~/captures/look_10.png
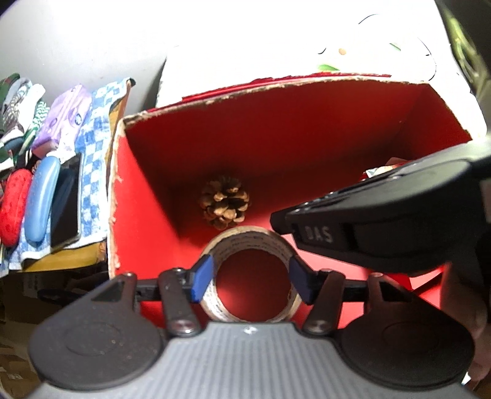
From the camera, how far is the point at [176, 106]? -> 0.148 metres
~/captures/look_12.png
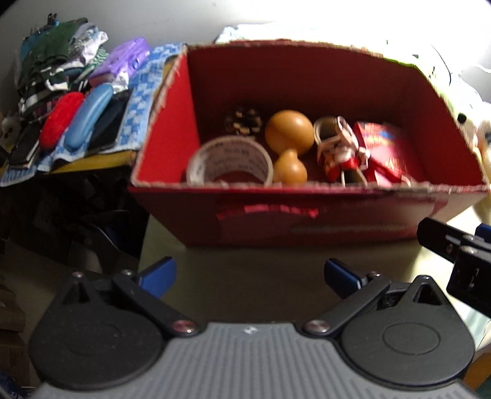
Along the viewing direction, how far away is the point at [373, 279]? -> 0.086 metres
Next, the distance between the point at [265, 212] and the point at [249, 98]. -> 0.208 metres
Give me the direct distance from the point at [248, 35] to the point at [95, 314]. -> 0.620 metres
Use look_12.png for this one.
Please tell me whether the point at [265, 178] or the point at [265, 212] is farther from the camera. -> The point at [265, 178]
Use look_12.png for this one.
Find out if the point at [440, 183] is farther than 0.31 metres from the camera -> No
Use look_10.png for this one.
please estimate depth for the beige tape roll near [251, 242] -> 0.202 metres
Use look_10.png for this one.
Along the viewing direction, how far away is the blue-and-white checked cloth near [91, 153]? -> 0.327 metres
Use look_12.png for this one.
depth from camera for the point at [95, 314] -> 0.052 metres
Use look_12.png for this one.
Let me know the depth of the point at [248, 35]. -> 0.463 metres
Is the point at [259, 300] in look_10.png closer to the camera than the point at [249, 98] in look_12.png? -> Yes
